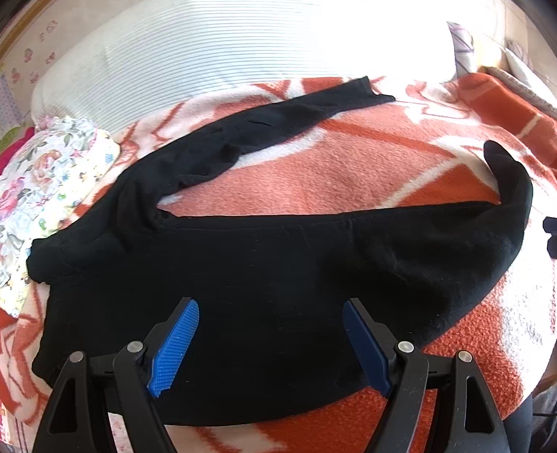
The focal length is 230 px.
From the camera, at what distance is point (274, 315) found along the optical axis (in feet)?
0.613

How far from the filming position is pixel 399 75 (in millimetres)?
505

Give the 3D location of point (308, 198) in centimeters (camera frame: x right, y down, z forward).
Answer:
(4.0, -3.7, 29.8)

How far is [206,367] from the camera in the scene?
0.164 metres

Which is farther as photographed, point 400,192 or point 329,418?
point 400,192

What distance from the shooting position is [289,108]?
0.459 m

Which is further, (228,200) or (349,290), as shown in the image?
(228,200)

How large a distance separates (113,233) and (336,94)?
1.861 ft

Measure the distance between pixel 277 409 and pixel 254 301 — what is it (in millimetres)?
100

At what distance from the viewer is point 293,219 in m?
0.260

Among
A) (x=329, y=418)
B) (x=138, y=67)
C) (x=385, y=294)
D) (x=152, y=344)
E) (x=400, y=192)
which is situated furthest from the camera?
(x=138, y=67)

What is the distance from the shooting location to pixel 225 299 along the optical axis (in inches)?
8.02

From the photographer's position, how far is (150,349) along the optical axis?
6.7cm

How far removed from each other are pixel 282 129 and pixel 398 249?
1.053 feet

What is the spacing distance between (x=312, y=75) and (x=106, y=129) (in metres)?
0.583

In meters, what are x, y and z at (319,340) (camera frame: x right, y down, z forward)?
(0.035, 0.092, 0.167)

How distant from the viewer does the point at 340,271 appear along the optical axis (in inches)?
7.98

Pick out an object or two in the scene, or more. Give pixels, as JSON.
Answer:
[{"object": "floral cushion", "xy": [41, 197]}]
